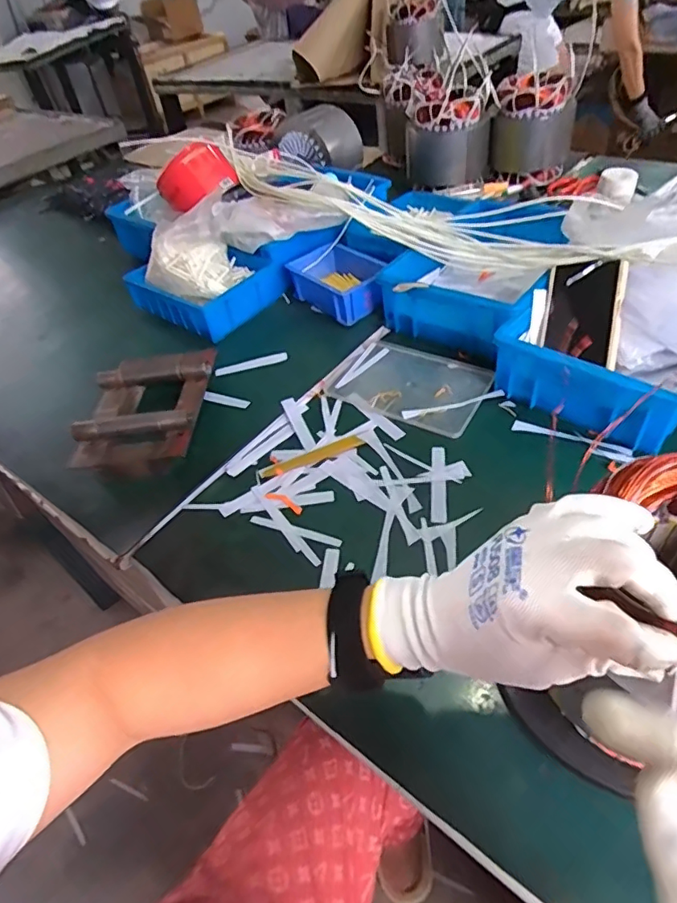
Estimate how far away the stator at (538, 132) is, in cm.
100.6
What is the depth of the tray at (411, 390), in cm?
65.0
